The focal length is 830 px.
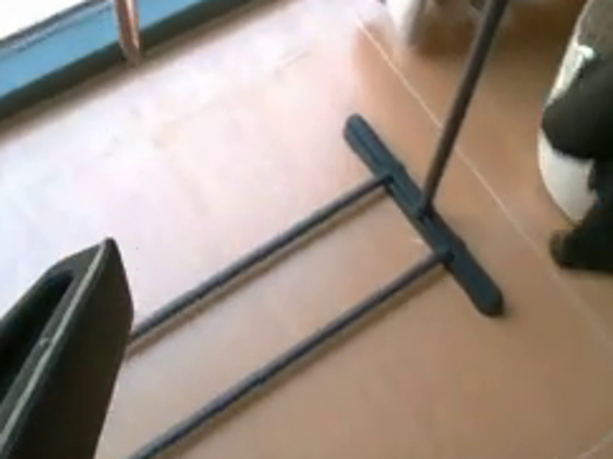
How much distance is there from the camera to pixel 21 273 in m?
1.279

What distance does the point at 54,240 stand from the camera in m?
1.310

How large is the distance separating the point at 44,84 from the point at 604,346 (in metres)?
0.994

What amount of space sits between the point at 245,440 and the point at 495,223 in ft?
1.777

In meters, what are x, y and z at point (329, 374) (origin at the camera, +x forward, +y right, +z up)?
(1.245, 0.036, -0.220)

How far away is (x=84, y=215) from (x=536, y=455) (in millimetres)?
790

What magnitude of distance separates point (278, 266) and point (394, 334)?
8.38 inches

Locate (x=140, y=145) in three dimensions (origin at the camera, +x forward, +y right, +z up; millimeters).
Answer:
(1388, -267, 136)

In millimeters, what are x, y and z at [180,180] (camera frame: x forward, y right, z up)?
(1367, -200, 78)

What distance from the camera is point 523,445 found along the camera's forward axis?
3.977 feet

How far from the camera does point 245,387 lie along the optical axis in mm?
1223

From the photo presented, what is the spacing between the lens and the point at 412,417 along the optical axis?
1.223 metres

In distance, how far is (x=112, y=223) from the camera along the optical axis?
4.359ft

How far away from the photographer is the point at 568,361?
127.3 centimetres

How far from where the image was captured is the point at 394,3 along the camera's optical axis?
56.86 inches

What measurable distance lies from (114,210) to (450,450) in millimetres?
641

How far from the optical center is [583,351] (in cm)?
128.2

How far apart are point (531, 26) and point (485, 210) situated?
1.287 ft
